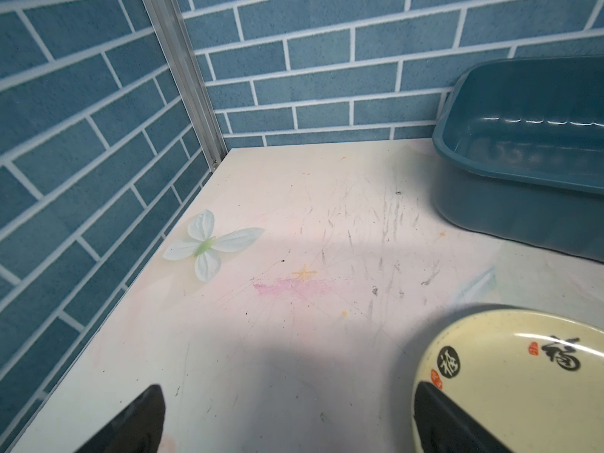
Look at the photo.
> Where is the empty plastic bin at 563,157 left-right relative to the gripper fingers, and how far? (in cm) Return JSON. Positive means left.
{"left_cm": -29.4}
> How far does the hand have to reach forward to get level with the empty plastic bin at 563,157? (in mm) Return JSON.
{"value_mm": 219}
